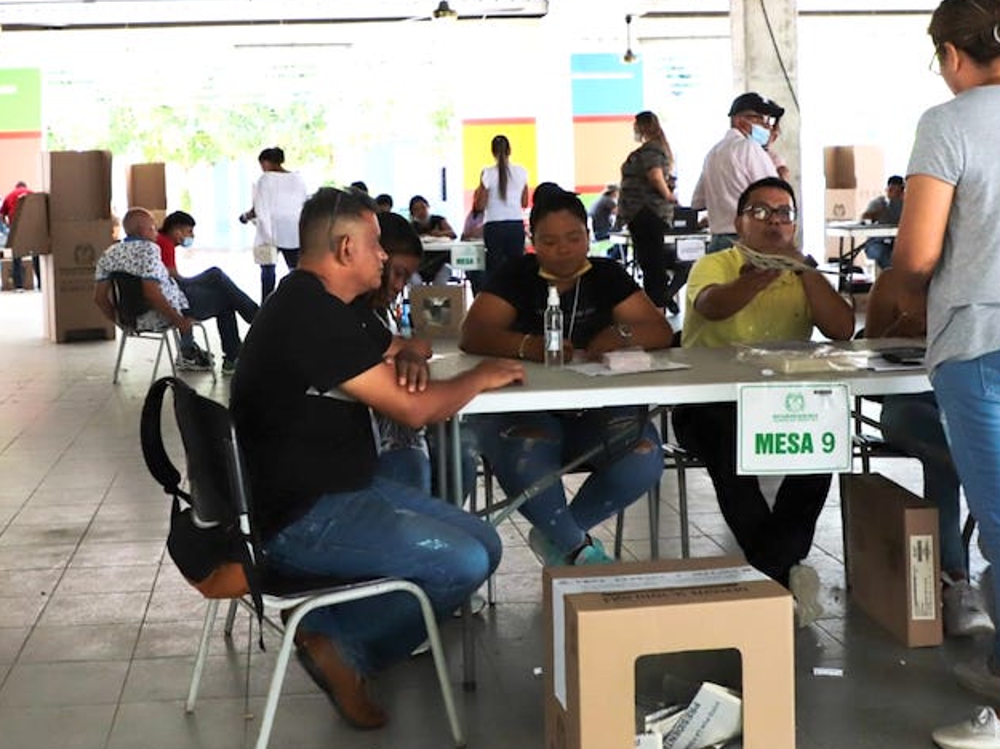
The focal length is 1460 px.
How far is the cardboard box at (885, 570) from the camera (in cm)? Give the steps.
Opposite edges: (886, 477), (897, 642)
True size ≈ 35.9 cm
Size in the image = √((897 - 886)² + (642 - 477)²) = 165 px
Distance from the camera = focal length · true size / size in the image = 1460 · 35.9 / 165 = 317.7 cm
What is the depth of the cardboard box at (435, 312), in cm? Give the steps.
Opposite edges: (437, 284), (437, 342)
True size ≈ 20.3 cm
Size in the image = 342 - 284 = 58 px
Distance from the camera = focal length · true size / size in the image = 1460 · 20.3 / 58 = 511.0 cm
